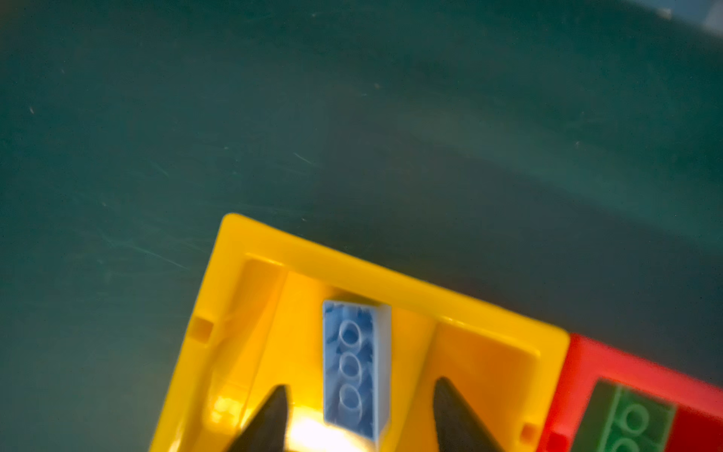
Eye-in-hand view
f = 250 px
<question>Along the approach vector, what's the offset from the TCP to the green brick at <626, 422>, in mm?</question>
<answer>About 10 mm</answer>
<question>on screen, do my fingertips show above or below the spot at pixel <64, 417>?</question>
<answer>Above</answer>
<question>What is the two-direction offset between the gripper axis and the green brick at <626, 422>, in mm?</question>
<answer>Right 131 mm / down 37 mm</answer>
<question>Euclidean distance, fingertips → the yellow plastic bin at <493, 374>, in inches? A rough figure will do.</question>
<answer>About 2 in</answer>
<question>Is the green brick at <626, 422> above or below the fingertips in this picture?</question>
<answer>Below</answer>
